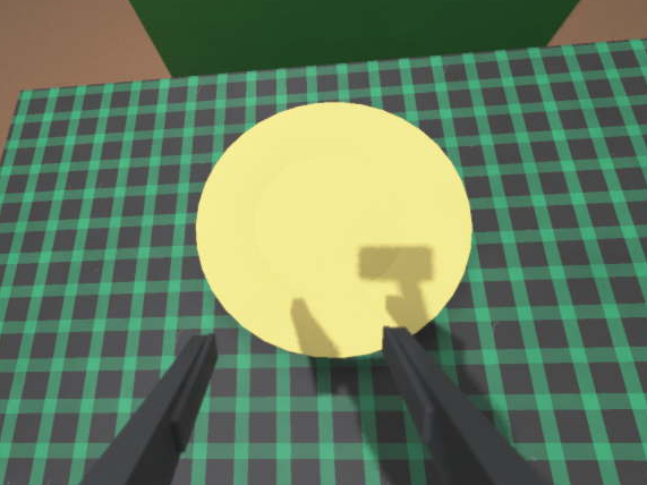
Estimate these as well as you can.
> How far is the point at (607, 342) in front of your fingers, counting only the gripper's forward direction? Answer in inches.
3.7
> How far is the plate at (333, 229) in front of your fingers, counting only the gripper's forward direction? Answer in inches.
6.3
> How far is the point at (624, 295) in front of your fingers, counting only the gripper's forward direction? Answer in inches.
4.4
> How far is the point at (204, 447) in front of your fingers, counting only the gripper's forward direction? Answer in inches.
3.0
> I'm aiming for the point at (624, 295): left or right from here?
right
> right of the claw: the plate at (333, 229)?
yes
